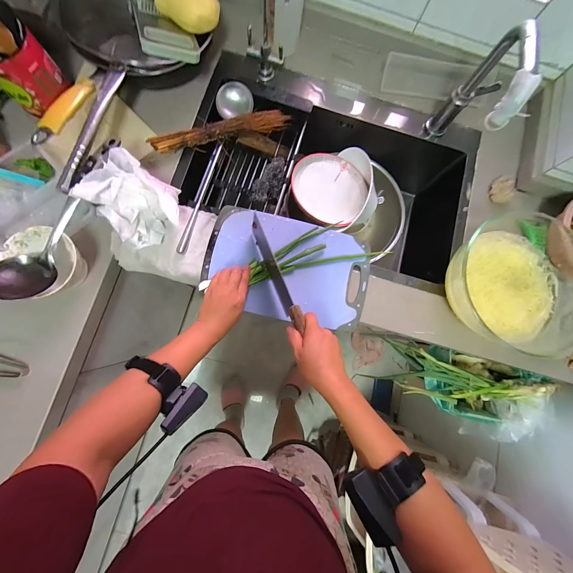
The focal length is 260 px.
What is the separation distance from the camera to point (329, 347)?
393mm

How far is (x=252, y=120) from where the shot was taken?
58.5 centimetres

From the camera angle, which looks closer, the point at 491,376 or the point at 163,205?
the point at 163,205

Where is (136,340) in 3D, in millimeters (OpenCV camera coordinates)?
(-467, 168, 805)

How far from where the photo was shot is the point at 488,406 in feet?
2.16

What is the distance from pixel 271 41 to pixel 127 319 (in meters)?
0.79

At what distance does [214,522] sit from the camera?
31.2 cm

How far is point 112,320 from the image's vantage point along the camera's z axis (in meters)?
0.65

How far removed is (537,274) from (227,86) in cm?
78.5

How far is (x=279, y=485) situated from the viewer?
1.230ft

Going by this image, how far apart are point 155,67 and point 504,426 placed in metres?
1.08

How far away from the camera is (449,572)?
254mm

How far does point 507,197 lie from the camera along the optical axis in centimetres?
60.4

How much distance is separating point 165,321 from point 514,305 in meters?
0.98

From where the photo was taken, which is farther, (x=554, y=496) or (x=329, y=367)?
(x=554, y=496)

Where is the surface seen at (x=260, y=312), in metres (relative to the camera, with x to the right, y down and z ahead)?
(-0.053, 0.055, 0.536)

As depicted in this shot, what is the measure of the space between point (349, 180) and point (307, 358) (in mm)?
510

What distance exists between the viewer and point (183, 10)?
47.3 centimetres

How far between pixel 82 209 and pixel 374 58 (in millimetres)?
789

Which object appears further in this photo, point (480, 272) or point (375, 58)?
point (375, 58)

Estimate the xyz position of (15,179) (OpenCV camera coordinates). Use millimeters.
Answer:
(-546, -215, 520)

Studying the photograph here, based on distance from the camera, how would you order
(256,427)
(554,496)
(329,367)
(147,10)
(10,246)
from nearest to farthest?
(329,367) < (10,246) < (147,10) < (554,496) < (256,427)

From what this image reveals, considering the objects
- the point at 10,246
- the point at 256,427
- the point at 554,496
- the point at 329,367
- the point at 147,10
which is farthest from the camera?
the point at 256,427
